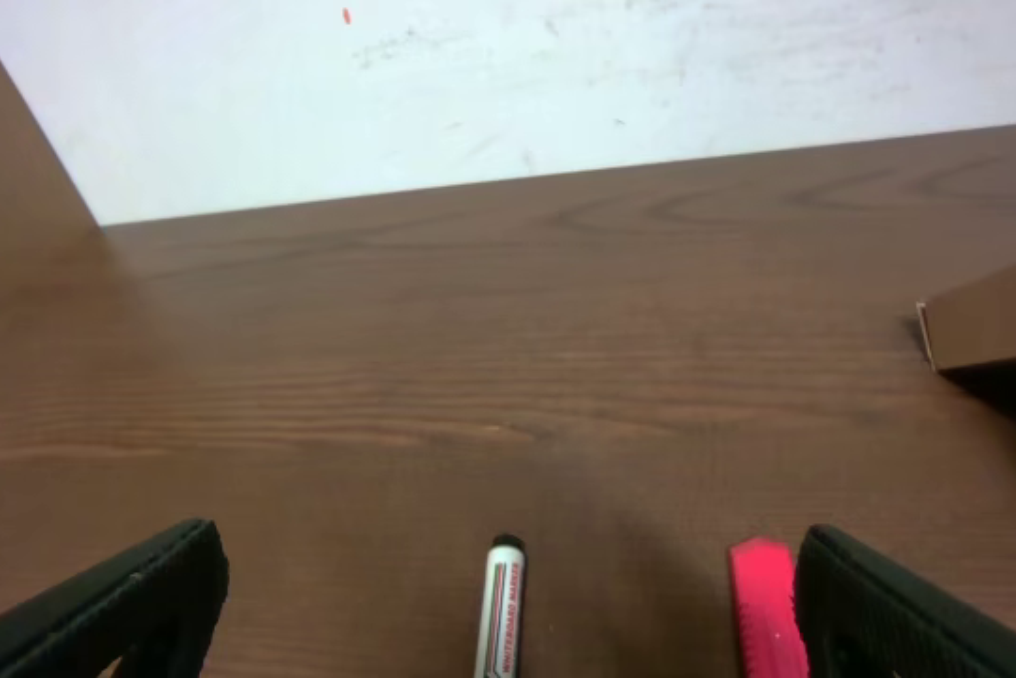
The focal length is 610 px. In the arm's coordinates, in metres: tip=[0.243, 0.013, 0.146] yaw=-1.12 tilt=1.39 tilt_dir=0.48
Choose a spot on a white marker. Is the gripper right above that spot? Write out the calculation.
White marker: at (492, 637)
Going straight down, the gripper lands: below the image
Error right in the image ≈ -0.025 m
Error up in the image ≈ 0.062 m
Image right, in the arm's axes = (cos(yaw), sin(yaw)) = (cos(-1.12), sin(-1.12)) = (0.436, -0.900)
Image up, in the arm's axes = (-sin(yaw), cos(yaw)) = (0.900, 0.436)
Move = error right · image right + error up · image up = -0.025 · (0.436, -0.900) + 0.062 · (0.900, 0.436) = (0.045, 0.050) m
Target = tip + move = (0.243, 0.013) + (0.045, 0.050) = (0.288, 0.063) m
Length of the move = √(0.045² + 0.050²) = 0.067 m
Lined up (within 0.02 m)? 0.067 ≥ 0.02, so no
